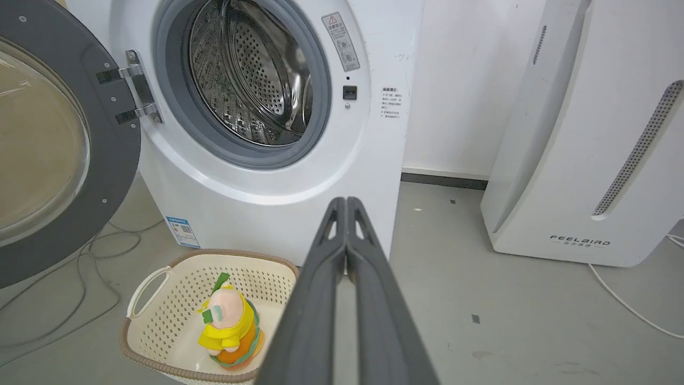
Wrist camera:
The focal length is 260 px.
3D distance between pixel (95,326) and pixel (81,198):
37.6 cm
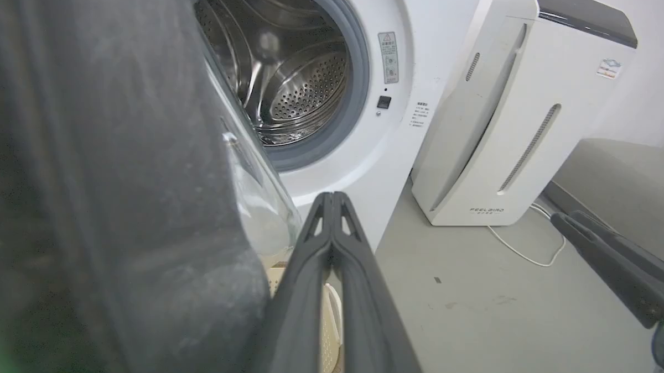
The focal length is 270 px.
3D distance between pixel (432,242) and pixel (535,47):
61.4 cm
